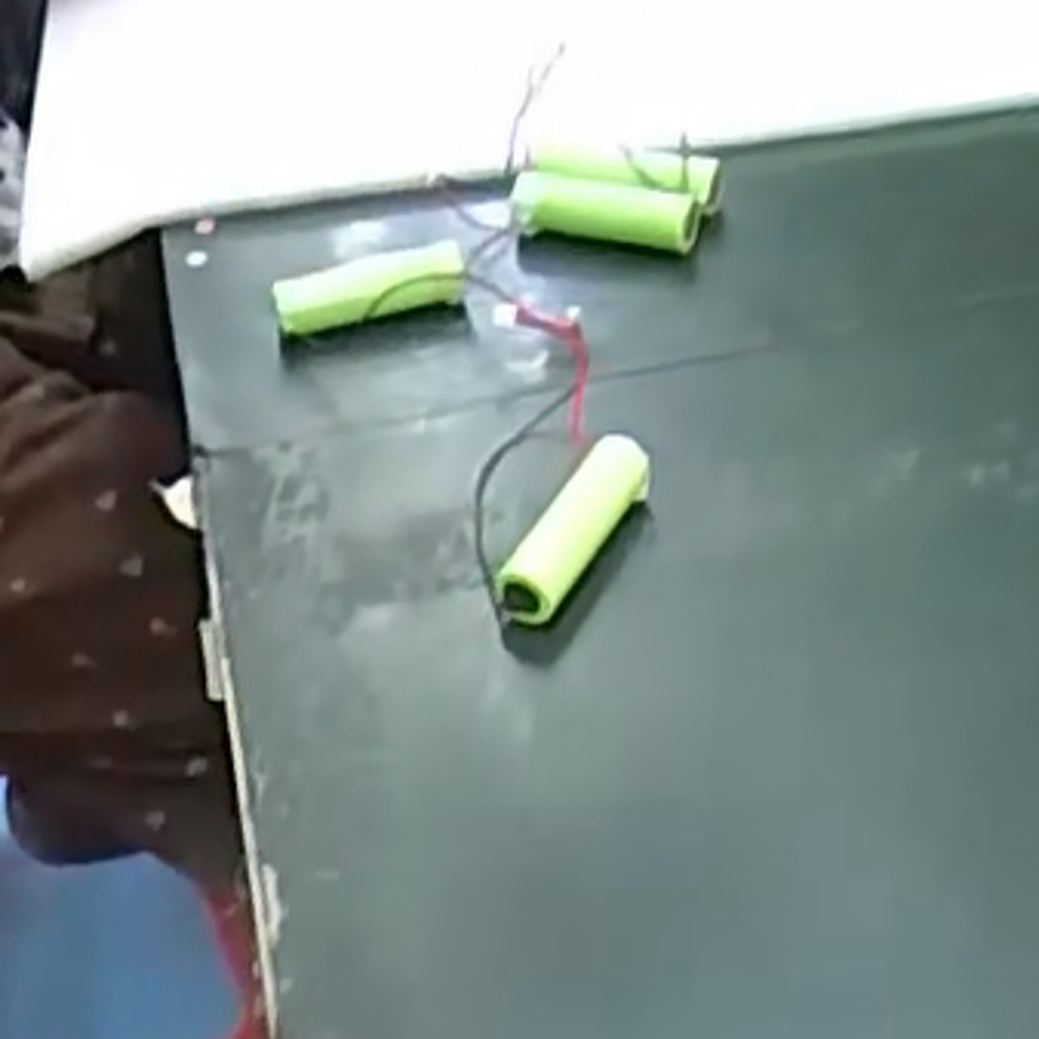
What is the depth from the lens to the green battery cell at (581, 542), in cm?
39.6
